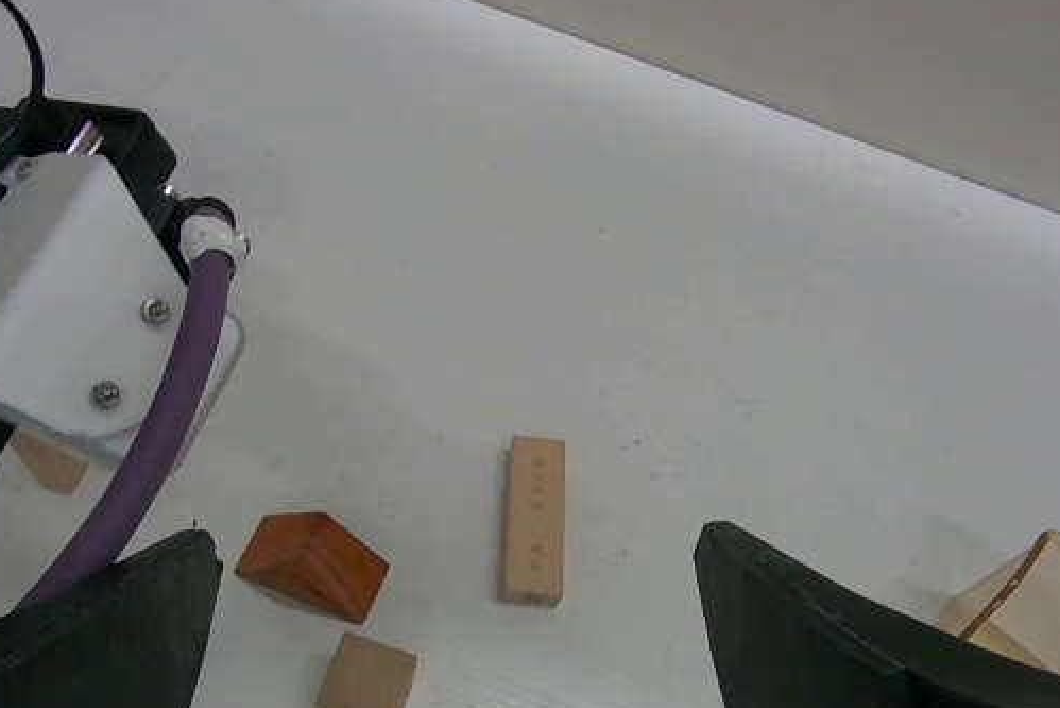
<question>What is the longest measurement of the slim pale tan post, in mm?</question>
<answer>76 millimetres</answer>
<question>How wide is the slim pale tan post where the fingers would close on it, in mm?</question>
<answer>27 millimetres</answer>
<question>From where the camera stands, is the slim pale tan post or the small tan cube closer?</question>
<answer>the small tan cube</answer>
